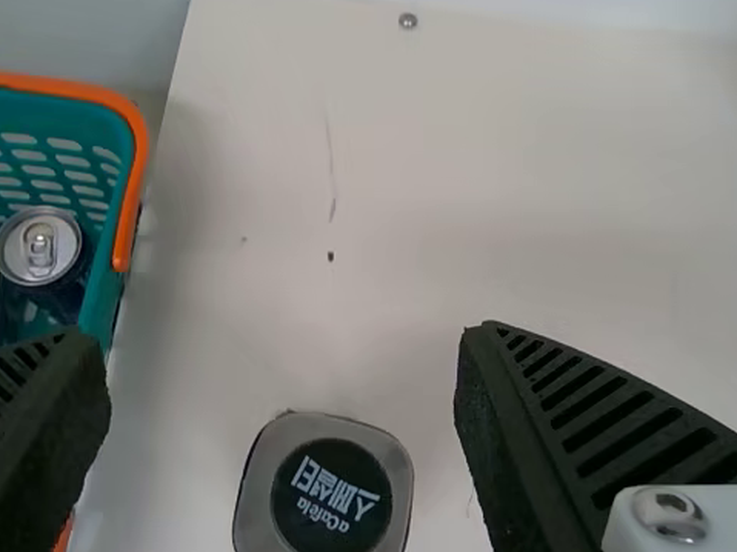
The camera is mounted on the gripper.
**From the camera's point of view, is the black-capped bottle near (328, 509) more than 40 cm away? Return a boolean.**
False

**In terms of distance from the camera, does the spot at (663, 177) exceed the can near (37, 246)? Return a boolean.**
True

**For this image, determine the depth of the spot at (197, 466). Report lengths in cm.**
33.9 cm

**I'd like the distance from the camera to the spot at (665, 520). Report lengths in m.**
0.066 m

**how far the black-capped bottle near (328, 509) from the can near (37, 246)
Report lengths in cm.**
24.0 cm

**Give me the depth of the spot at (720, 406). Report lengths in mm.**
390 mm

